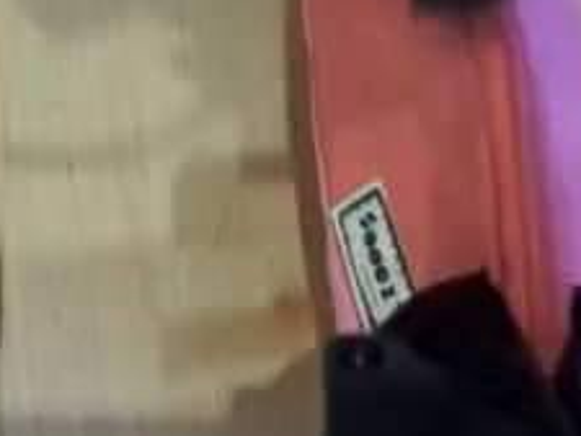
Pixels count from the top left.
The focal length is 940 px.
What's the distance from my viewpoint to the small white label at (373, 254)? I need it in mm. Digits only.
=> 218
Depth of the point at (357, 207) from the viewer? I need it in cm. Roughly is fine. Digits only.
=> 22
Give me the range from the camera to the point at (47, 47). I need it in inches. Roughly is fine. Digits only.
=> 12
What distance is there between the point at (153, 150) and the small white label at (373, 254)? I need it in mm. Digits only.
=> 102
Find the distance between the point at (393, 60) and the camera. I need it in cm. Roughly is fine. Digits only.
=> 22
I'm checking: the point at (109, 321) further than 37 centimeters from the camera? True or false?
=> False.
